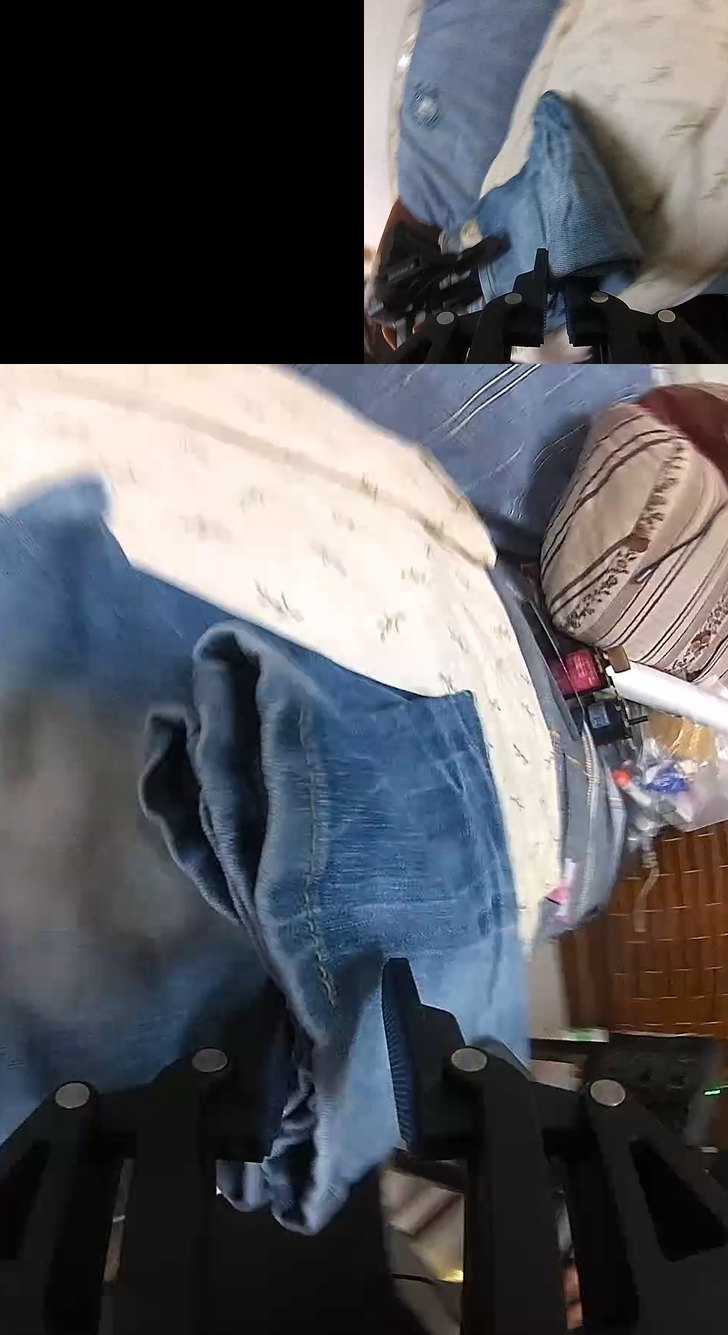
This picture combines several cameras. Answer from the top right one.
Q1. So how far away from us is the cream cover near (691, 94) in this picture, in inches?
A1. Its depth is about 3.8 in.

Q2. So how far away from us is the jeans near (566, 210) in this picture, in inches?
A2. Its depth is about 4.6 in.

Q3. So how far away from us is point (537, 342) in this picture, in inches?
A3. Its depth is about 2.6 in.

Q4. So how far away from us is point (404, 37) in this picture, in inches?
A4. Its depth is about 24.0 in.

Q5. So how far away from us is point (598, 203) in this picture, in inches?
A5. Its depth is about 4.5 in.

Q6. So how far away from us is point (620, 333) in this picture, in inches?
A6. Its depth is about 2.2 in.

